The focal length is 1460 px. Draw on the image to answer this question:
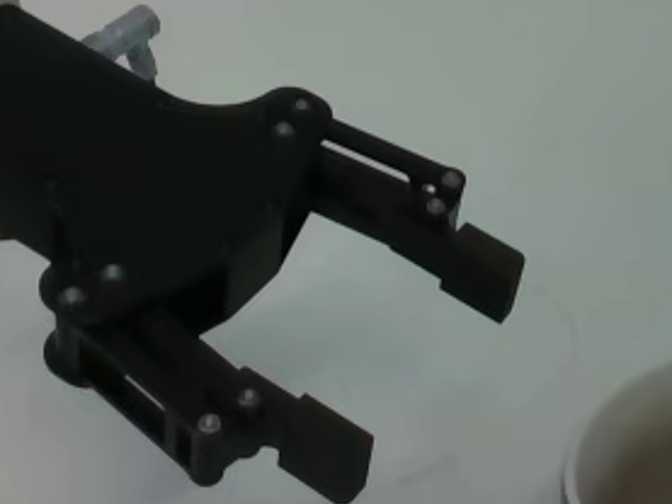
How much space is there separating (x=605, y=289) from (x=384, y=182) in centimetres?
20.0

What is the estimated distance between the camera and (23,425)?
1.718ft

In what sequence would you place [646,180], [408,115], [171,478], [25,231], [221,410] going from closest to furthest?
[221,410] → [25,231] → [171,478] → [646,180] → [408,115]

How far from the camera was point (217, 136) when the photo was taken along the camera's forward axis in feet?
1.110

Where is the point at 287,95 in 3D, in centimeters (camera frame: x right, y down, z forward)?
(-1.1, -3.7, 34.5)

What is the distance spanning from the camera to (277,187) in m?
0.328

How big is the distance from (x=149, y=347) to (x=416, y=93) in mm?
374

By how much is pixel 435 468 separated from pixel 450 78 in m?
0.253

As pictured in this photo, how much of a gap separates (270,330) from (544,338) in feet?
0.332

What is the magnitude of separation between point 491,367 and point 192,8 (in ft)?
1.188

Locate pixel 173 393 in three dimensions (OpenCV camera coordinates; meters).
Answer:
(-0.032, 0.028, 0.297)

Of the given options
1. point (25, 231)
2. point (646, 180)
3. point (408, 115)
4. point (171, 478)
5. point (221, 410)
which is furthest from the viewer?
point (408, 115)

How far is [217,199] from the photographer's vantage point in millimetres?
326

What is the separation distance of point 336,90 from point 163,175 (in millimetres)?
354

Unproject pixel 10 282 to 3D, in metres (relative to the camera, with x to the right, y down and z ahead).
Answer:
(-0.127, 0.011, 0.600)

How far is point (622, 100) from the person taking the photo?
2.029 feet

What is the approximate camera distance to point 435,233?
327mm

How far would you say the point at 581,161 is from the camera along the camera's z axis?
58.6cm

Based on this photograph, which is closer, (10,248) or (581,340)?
(581,340)

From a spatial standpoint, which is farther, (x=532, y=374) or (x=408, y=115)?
(x=408, y=115)

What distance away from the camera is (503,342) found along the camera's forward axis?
1.651ft

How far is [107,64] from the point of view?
35.5 centimetres
